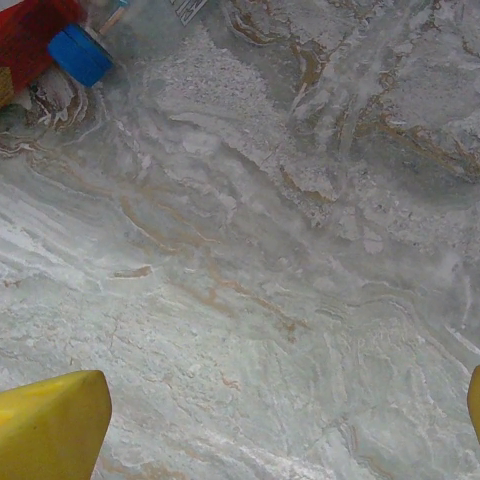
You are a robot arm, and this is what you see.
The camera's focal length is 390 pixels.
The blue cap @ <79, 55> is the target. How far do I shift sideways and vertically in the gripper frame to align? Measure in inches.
4.7 left; 2.9 up
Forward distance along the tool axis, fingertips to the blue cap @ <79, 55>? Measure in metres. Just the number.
0.178
